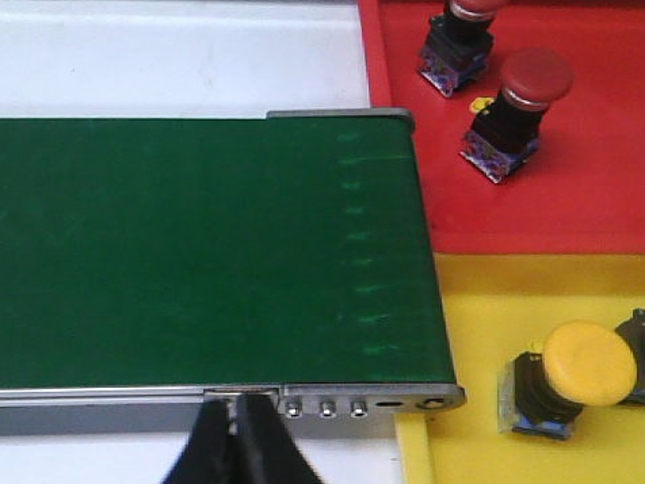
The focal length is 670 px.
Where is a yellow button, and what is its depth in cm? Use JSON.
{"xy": [591, 368], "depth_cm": 28.6}
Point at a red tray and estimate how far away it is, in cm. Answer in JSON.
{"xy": [594, 191], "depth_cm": 41.9}
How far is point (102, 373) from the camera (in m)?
0.290
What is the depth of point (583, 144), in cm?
43.8
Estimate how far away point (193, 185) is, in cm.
33.7
